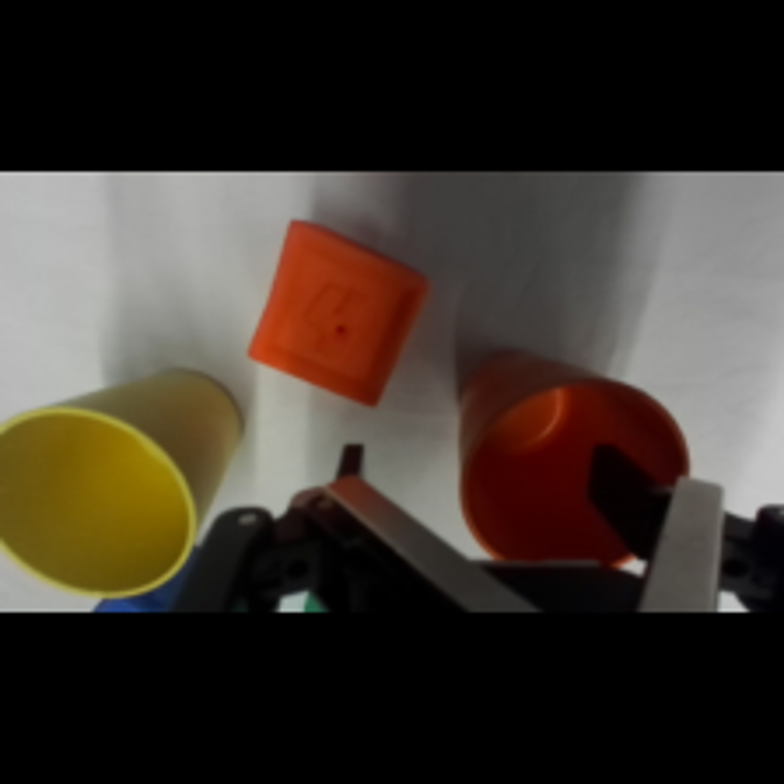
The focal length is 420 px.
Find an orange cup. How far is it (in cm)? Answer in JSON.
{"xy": [533, 432], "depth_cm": 22.5}
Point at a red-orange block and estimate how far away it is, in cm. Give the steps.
Location: (337, 316)
Edge pixels: (310, 379), (364, 249)
Apparent size = sqrt((364 - 310)^2 + (379 - 249)^2) = 141 px
Actual size ≈ 5.3 cm
Depth = focal length * actual size / apparent size = 420 * 5.3 / 141 = 15.8 cm
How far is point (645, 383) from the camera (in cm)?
21.7
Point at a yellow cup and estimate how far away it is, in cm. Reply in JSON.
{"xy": [106, 495], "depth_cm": 20.0}
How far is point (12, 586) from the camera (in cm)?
26.2
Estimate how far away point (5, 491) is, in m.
0.160
